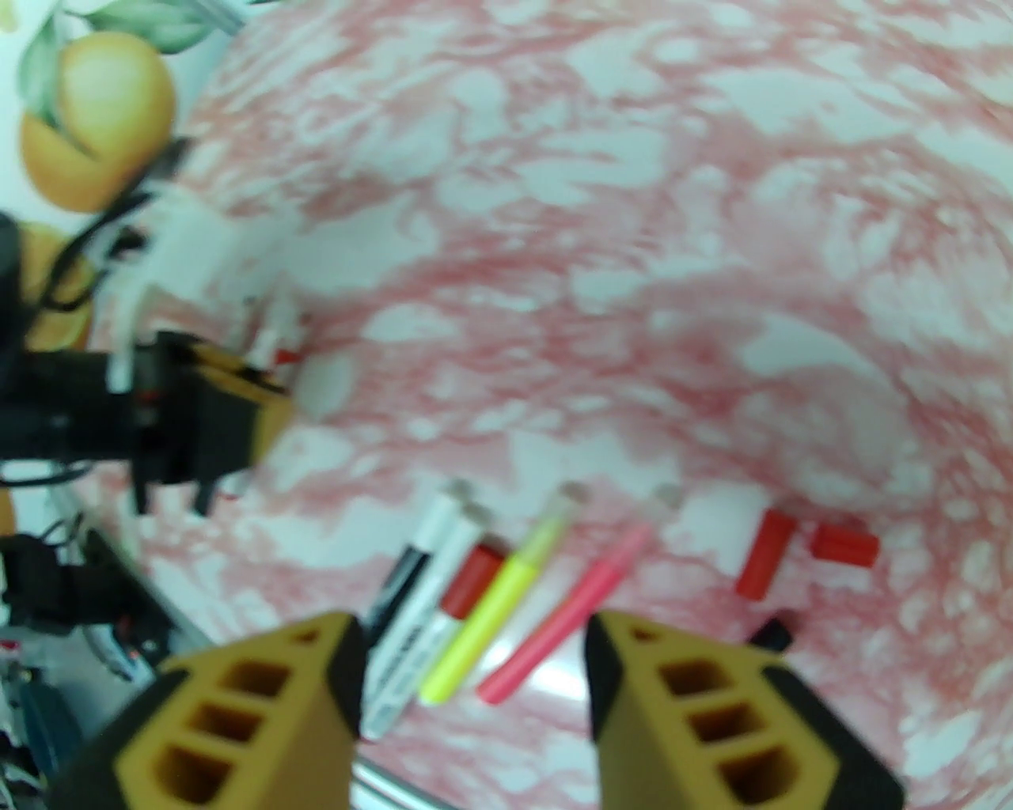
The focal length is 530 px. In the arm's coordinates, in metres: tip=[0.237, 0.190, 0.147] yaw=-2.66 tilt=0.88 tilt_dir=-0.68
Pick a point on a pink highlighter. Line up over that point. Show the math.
Pink highlighter: pixel (606, 572)
Where the gripper would land: (628, 582)
Gap right in the image ~ -0.007 m
Gap up in the image ~ 0.006 m
Image right, in the arm's axes = (cos(yaw), sin(yaw)) = (cos(-2.66), sin(-2.66)) = (-0.886, -0.463)
Image up, in the arm's axes = (-sin(yaw), cos(yaw)) = (0.463, -0.886)
Move = gap right * image right + gap up * image up = -0.007 * (-0.886, -0.463) + 0.006 * (0.463, -0.886) = (0.009, -0.002) m
Target = tip + move = (0.237, 0.190) + (0.009, -0.002) = (0.246, 0.188) m
Distance to move = sqrt(0.009**2 + (-0.002)**2) = 0.009 m
Lined up before moving (within 0.02 m)? 0.009 < 0.02, so yes
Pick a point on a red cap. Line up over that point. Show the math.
Red cap: pixel (479, 569)
Where the gripper would land: (628, 582)
Gap right in the image ~ -0.067 m
Gap up in the image ~ 0.008 m
Image right, in the arm's axes = (cos(yaw), sin(yaw)) = (cos(-2.66), sin(-2.66)) = (-0.886, -0.463)
Image up, in the arm's axes = (-sin(yaw), cos(yaw)) = (0.463, -0.886)
Move = gap right * image right + gap up * image up = -0.067 * (-0.886, -0.463) + 0.008 * (0.463, -0.886) = (0.063, 0.024) m
Target = tip + move = (0.237, 0.190) + (0.063, 0.024) = (0.300, 0.214) m
Distance to move = sqrt(0.063**2 + 0.024**2) = 0.067 m
Lined up before moving (within 0.02 m)? 0.067 >= 0.02, so no
